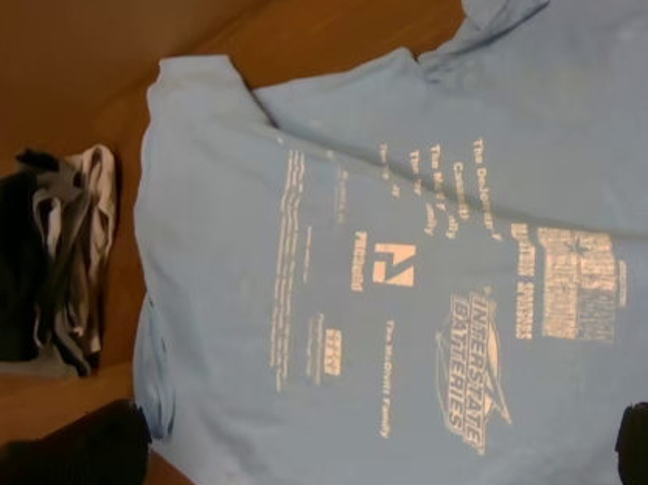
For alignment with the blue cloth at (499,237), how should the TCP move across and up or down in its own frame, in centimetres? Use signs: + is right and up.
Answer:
(9.4, -9.6)
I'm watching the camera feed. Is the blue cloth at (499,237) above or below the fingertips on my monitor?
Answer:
above
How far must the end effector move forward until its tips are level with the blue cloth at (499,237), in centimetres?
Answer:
30.8
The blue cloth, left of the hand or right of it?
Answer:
right
